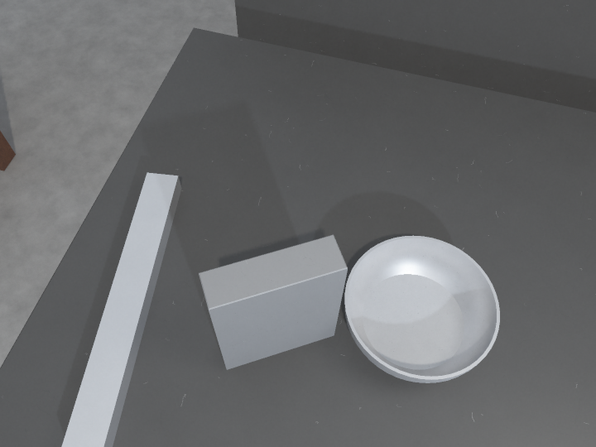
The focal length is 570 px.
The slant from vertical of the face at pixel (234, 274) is 90°.
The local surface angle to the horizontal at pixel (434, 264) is 57°.
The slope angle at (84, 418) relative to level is 0°.
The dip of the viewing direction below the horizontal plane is 59°.
